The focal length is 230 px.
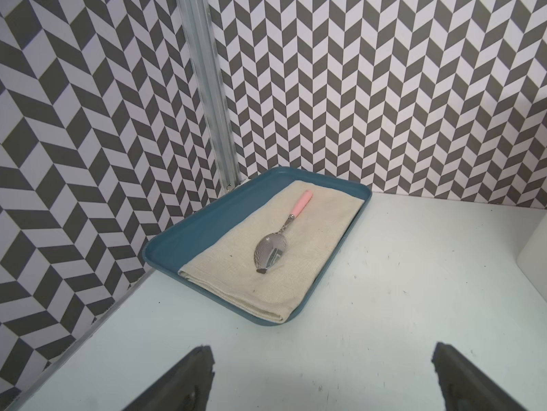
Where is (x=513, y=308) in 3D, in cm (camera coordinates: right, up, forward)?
(27.1, -10.9, 21.6)

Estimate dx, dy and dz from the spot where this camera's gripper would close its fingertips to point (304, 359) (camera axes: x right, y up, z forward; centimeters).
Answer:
(1.4, -8.0, 11.4)

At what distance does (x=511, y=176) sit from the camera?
37.2 cm

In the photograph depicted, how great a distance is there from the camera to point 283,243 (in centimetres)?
32.0

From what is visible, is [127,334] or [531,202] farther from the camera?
[531,202]

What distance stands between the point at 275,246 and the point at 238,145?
29.8cm

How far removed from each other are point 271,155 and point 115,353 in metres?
0.40

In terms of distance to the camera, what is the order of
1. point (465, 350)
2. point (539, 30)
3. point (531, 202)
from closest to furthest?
point (465, 350)
point (539, 30)
point (531, 202)

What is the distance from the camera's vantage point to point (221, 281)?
289 millimetres

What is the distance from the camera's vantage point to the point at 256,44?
42.8 cm

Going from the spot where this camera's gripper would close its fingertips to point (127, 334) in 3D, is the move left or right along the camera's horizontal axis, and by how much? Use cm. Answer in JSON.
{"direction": "left", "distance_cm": 16.4}

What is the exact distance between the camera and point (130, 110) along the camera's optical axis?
14.02 inches

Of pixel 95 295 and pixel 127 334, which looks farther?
pixel 95 295

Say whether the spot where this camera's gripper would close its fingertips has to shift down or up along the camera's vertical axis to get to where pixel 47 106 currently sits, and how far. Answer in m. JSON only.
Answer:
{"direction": "up", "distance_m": 0.148}

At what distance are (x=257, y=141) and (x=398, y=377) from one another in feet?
1.49

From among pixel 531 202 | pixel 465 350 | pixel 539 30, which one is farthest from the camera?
pixel 531 202

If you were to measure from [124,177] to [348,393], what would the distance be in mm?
367

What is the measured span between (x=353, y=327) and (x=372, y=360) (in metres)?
0.03

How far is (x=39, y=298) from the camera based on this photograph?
28.8 centimetres

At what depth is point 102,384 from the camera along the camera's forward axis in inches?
8.78

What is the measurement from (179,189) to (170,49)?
0.21 m

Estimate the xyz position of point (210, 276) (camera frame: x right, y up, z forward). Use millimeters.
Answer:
(-76, -83, 298)

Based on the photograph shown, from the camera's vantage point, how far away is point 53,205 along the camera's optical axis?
0.29 metres

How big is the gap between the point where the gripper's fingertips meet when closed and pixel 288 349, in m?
0.14

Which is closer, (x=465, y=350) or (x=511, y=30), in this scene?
(x=465, y=350)

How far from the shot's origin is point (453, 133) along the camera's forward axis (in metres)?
0.38

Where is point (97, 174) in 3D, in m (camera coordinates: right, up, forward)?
(-0.215, 0.035, 0.326)
